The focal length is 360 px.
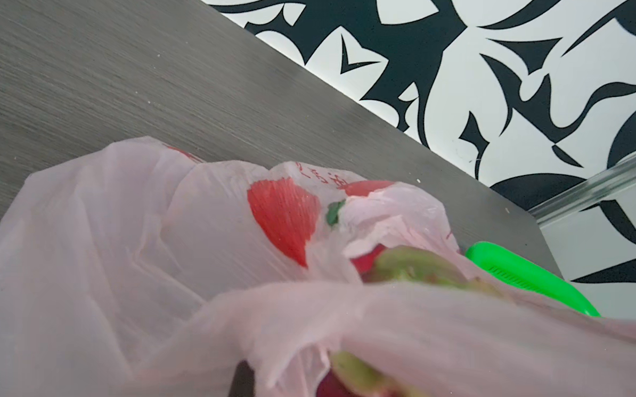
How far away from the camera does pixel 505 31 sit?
63.7cm

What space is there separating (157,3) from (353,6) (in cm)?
29.9

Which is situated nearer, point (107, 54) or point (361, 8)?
point (107, 54)

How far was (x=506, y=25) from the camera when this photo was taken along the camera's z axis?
2.069 feet

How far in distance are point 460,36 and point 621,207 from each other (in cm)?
52.4

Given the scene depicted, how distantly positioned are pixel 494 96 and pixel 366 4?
0.32 metres

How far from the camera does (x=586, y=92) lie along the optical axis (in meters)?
0.74

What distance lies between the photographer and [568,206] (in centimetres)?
92.8

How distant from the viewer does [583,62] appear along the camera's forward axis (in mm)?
697

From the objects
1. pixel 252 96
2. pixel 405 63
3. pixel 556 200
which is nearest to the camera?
pixel 252 96

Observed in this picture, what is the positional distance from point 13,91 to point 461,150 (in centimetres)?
78.9

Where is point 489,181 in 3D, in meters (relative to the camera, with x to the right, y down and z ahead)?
(0.376, -0.039, 0.899)

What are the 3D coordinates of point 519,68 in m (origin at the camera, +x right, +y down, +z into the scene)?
(0.341, -0.215, 0.692)

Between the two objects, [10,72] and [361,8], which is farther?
[361,8]

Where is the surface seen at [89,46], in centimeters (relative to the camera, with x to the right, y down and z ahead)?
(-23.1, -14.5, 32.0)

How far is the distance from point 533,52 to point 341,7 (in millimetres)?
343

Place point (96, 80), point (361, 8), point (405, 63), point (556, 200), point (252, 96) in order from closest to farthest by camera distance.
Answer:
1. point (96, 80)
2. point (252, 96)
3. point (361, 8)
4. point (405, 63)
5. point (556, 200)

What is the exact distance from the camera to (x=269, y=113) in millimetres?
464

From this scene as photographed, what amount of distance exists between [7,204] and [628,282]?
1.00 meters

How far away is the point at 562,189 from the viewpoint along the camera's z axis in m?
0.94

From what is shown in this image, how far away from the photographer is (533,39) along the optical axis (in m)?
0.65

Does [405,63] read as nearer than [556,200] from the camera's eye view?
Yes

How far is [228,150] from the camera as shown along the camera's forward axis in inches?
14.91
